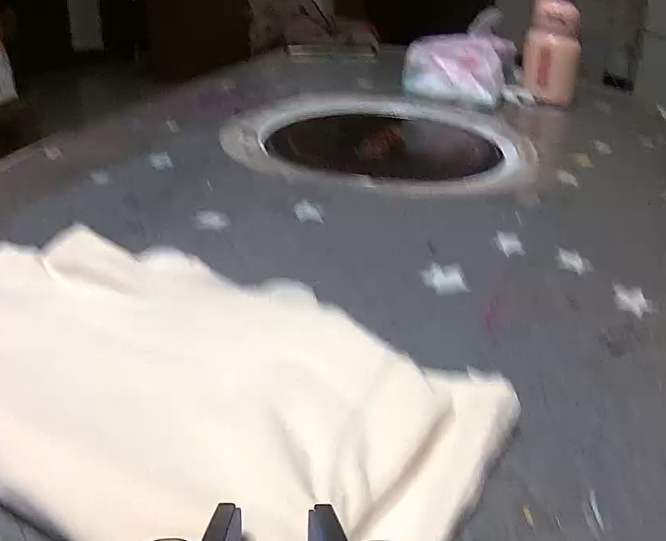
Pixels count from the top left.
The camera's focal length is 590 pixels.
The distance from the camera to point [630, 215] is 46.8 centimetres.
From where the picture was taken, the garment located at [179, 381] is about 23.2 centimetres away.
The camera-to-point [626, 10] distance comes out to 389.5 centimetres.
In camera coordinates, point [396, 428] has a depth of 21.7 centimetres.
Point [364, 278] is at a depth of 34.7 centimetres.
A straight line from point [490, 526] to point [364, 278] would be 17.7 centimetres long.
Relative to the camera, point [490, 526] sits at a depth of 20.0 centimetres.
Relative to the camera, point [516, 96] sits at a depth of 77.8 centimetres.
